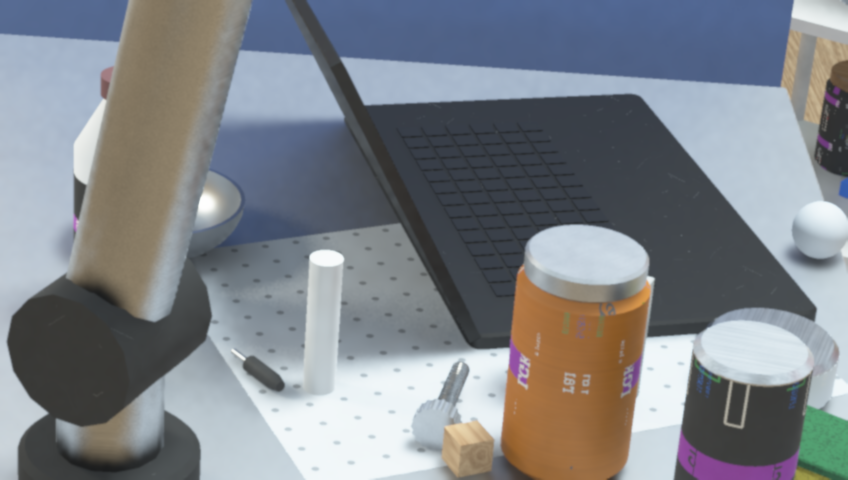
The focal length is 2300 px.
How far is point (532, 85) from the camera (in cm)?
185.2
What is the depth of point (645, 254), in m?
1.301
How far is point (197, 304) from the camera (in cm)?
124.8
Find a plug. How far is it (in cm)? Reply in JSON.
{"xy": [260, 371], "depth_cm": 140.5}
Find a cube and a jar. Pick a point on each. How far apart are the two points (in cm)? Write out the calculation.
Cube: at (467, 448), depth ≈ 132.6 cm
Jar: at (575, 354), depth ≈ 128.5 cm
Gap in the image plane ≈ 8.2 cm
Depth gap = 132.6 - 128.5 = 4.1 cm
Total distance = √(gap in the image plane² + depth gap²) = √(8.2² + 4.1²) = 9.2 cm
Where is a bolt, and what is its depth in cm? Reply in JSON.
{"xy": [440, 409], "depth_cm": 134.4}
